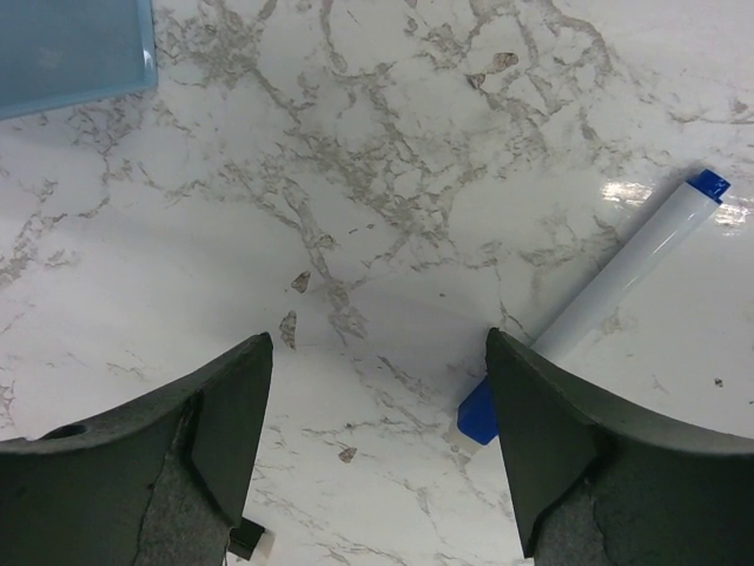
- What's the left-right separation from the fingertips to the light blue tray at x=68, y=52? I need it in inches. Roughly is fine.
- 3 inches left
